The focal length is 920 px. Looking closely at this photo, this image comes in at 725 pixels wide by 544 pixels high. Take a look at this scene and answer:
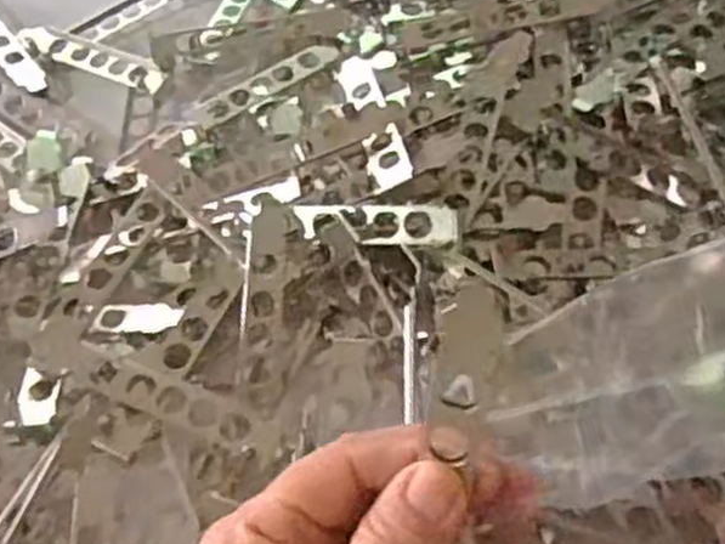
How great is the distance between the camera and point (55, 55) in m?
0.553

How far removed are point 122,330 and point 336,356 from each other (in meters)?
0.104

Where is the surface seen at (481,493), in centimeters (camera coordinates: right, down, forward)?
(3.6, 6.8, 29.5)

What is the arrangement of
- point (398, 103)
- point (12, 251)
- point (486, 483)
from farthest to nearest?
point (398, 103) > point (12, 251) > point (486, 483)

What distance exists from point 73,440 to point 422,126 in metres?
0.231

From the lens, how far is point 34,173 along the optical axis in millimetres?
497

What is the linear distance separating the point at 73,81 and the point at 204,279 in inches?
7.39

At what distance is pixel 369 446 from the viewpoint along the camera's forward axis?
0.301 metres

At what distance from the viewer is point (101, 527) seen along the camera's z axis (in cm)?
38.2

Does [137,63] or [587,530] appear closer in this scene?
[587,530]

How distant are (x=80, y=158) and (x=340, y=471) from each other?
0.278 meters

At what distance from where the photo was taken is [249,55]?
0.562 m

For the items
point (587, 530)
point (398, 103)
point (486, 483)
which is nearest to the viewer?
point (486, 483)

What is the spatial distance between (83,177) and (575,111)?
26.2cm

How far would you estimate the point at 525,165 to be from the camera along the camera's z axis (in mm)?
465

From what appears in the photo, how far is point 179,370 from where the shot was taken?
1.345ft

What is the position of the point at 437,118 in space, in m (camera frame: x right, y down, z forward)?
(0.039, -0.080, 0.481)

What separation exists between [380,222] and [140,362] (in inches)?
5.06

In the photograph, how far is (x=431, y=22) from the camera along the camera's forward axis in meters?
0.538

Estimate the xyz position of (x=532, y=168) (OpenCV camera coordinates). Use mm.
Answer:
(85, -52, 466)

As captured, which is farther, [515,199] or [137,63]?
[137,63]

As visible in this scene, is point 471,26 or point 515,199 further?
point 471,26

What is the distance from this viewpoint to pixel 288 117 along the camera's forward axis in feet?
1.715
